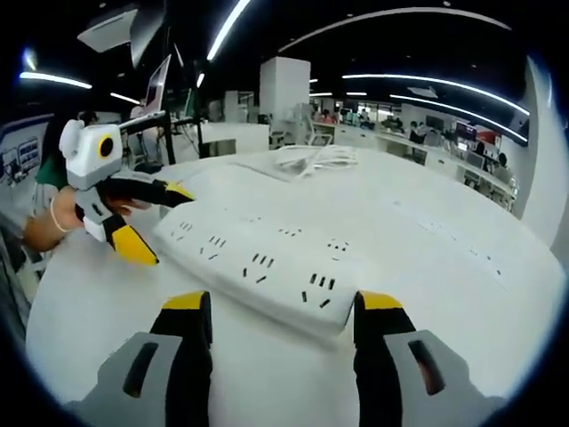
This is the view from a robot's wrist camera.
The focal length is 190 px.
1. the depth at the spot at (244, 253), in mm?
144 mm
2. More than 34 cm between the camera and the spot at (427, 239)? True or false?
false
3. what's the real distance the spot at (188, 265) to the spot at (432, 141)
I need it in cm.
339.6 cm
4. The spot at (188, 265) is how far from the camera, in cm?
15.0 cm
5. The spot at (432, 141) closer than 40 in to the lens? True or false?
false
